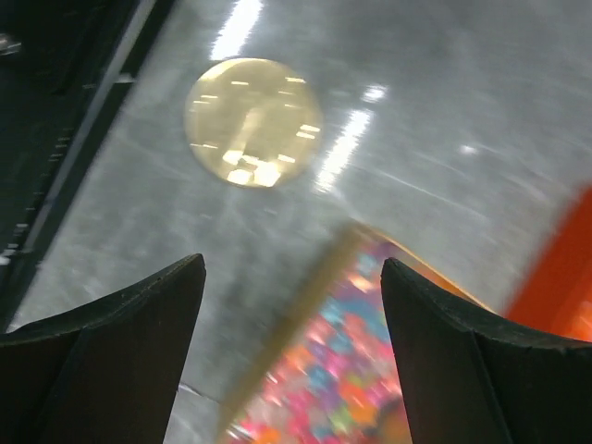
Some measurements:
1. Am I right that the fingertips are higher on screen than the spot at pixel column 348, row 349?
yes
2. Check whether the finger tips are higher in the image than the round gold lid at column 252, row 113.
no
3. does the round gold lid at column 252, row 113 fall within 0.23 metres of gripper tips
yes
